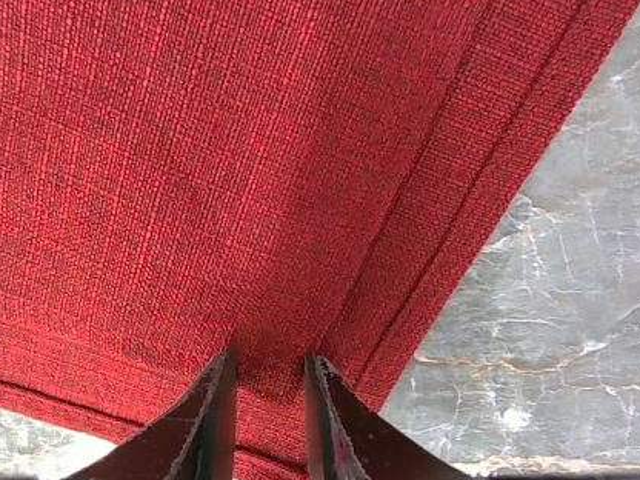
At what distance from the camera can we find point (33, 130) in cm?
12.3

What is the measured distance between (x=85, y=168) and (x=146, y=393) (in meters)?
0.06

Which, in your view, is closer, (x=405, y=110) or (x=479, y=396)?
(x=405, y=110)

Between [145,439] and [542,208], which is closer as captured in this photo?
[145,439]

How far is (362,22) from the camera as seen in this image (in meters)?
0.11

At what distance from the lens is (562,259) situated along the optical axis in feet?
0.45

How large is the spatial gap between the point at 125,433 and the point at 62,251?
5.8 centimetres

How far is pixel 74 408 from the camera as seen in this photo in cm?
15.7

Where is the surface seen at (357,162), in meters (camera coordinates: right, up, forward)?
(0.007, 0.016, 0.126)

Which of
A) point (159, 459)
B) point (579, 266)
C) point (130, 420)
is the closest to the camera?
point (159, 459)

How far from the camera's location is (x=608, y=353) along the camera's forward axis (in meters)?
0.15

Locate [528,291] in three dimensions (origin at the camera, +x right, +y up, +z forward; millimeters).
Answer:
(48, -12, 142)

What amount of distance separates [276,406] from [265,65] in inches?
3.38

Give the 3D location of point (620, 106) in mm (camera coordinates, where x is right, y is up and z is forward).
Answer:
(58, 26, 123)

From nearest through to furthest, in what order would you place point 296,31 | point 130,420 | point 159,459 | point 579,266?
point 159,459
point 296,31
point 579,266
point 130,420

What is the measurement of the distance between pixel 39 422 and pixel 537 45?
15.5cm

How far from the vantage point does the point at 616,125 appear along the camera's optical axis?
0.12 m

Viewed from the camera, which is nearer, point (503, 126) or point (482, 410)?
point (503, 126)

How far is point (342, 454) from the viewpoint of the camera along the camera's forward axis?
0.09 metres

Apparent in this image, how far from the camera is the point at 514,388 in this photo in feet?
0.51

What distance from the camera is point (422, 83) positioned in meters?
0.12

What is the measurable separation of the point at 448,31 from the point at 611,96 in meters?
0.04

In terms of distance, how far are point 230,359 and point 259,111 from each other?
5.8 cm
